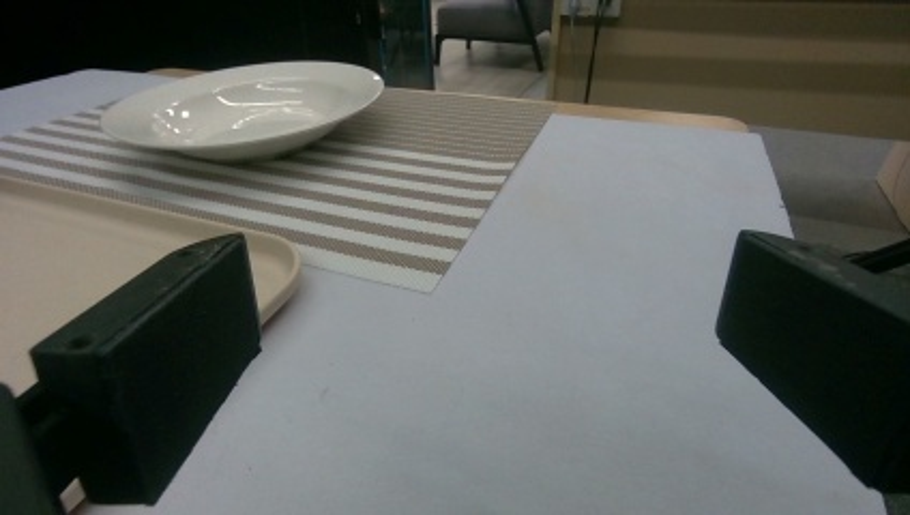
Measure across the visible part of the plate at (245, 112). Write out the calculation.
Physical span: about 19.1 cm
Edges: (101, 128), (375, 100)
Span in the image = sqrt((375 - 101)^2 + (128 - 100)^2) = 275 px
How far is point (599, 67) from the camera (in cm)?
145.3
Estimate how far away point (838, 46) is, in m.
1.231
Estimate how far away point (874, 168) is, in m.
1.898
